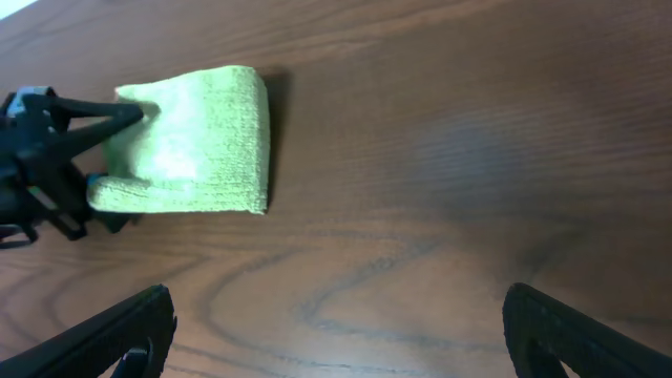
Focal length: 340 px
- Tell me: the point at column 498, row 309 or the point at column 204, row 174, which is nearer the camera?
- the point at column 498, row 309
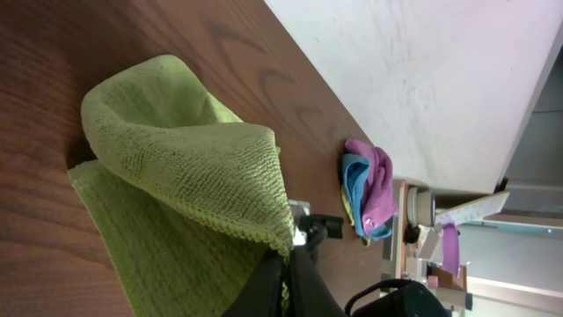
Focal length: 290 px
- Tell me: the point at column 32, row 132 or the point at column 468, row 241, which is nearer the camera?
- the point at column 32, row 132
